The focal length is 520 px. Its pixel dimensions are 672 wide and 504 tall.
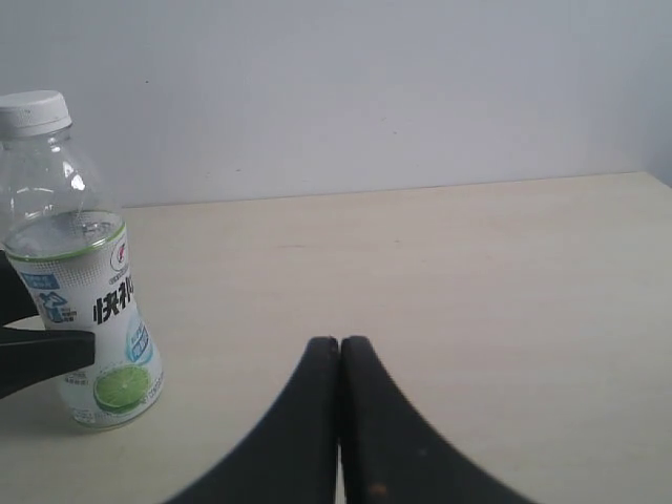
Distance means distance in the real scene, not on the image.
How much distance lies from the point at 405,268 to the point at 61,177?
0.348 m

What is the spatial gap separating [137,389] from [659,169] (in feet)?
2.418

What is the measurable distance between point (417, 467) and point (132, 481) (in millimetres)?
327

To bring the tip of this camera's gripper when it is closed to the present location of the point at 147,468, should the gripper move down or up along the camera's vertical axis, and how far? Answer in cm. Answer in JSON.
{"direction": "down", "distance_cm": 12.2}

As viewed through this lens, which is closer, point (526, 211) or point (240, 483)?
point (240, 483)

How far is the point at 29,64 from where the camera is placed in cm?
61.9

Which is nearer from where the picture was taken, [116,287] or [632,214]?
[116,287]

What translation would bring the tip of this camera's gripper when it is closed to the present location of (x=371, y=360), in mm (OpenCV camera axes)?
(6, -8, -17)

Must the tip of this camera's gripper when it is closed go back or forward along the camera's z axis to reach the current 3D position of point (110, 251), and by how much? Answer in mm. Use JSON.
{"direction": "forward", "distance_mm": 192}

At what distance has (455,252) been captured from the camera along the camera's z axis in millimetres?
574

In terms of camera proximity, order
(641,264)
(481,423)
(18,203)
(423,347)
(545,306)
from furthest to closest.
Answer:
(641,264) > (545,306) > (423,347) > (481,423) > (18,203)

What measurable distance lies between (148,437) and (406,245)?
1.104 ft

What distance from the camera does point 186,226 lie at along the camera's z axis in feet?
2.162

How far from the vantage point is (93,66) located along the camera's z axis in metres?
0.624

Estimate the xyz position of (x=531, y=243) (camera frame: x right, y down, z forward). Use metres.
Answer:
(0.222, 0.013, 0.587)

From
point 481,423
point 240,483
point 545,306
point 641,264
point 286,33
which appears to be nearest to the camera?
point 240,483

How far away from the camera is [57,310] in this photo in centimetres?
30.6

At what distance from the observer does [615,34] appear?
63.8 cm

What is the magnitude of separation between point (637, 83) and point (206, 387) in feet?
2.102

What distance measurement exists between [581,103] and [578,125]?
0.030 m

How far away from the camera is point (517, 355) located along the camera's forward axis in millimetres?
424

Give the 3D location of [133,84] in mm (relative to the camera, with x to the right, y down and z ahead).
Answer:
(-245, -179, 637)

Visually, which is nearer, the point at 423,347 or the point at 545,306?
the point at 423,347

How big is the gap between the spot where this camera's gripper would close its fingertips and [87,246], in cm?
23.4

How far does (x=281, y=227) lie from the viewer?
0.644 metres

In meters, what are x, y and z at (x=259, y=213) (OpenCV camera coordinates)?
(-0.098, -0.023, 0.681)

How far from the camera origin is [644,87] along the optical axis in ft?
2.221
